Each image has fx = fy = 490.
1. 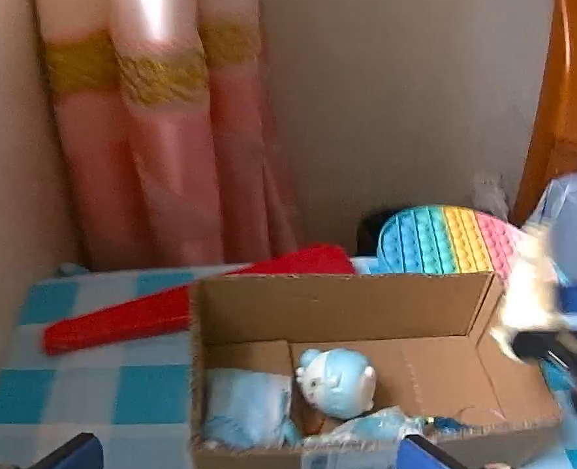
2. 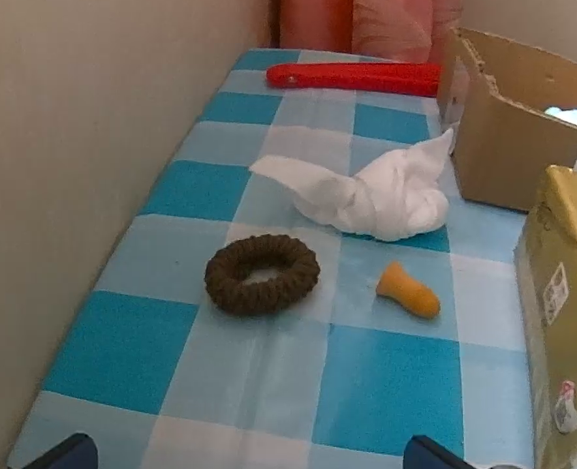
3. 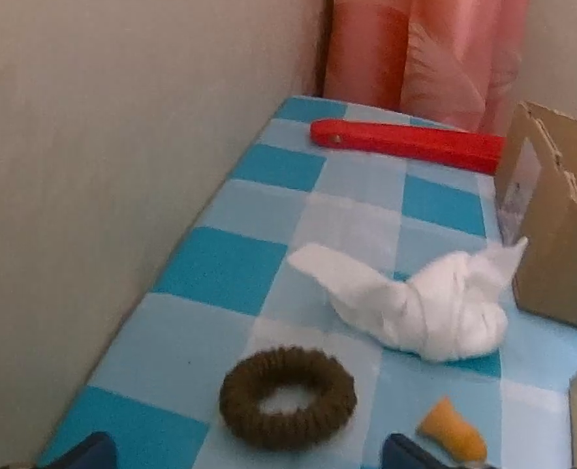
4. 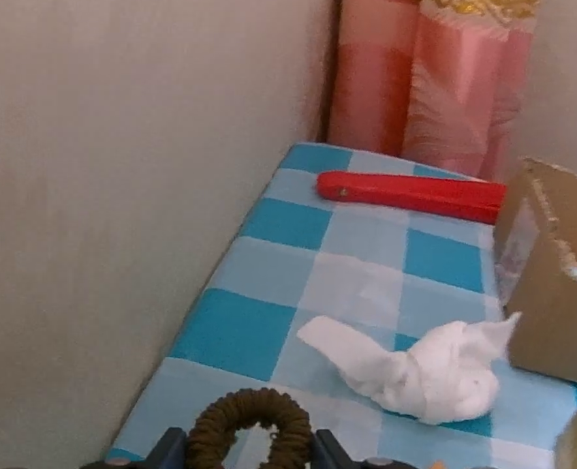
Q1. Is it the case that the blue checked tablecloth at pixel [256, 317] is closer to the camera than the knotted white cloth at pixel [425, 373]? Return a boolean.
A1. False

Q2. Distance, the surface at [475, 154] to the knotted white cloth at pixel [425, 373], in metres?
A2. 0.359 metres

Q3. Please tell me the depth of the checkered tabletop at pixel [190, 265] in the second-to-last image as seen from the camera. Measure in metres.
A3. 0.231 metres

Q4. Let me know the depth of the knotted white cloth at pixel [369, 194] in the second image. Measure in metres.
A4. 0.223 metres

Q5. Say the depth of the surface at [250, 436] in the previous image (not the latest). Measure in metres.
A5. 0.149 metres

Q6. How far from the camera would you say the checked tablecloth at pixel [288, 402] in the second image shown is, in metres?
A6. 0.165 metres

